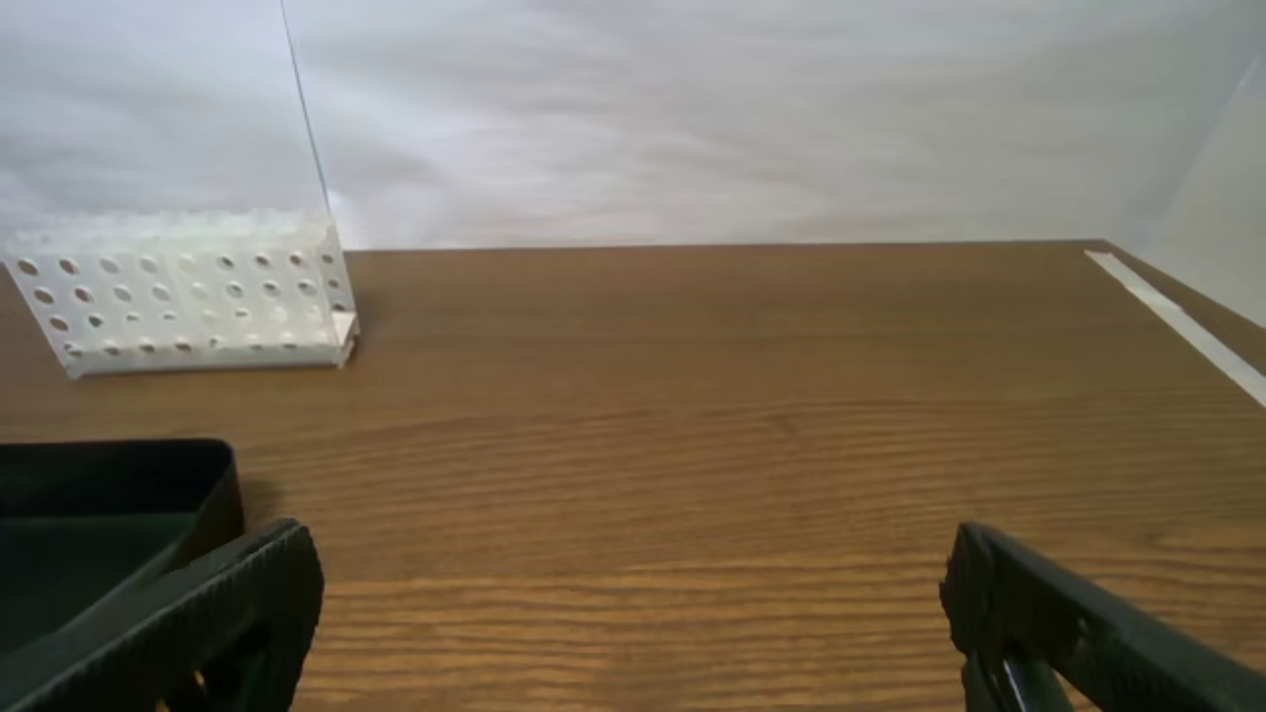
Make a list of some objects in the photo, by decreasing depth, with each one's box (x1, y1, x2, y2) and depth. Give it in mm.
white perforated basket: [4, 210, 358, 378], 406 mm
black plastic bin: [0, 439, 243, 663], 314 mm

